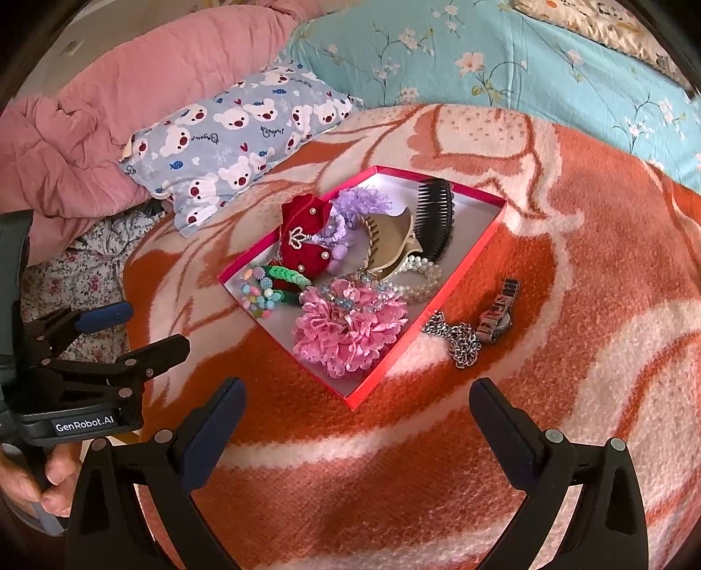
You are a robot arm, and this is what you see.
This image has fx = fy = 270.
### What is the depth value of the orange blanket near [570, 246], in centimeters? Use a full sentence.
The orange blanket near [570, 246] has a depth from the camera of 24.1 cm.

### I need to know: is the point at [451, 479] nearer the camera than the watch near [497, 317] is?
yes

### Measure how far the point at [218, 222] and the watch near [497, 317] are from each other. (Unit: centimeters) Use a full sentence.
The point at [218, 222] and the watch near [497, 317] sit about 46.7 cm from each other.

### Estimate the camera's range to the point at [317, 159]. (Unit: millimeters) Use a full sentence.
Looking through the camera, the point at [317, 159] is about 514 mm away.

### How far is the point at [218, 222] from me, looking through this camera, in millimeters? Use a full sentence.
From the viewpoint of this photo, the point at [218, 222] is 438 mm away.

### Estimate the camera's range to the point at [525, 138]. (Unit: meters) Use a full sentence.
The point at [525, 138] has a depth from the camera of 0.352 m.

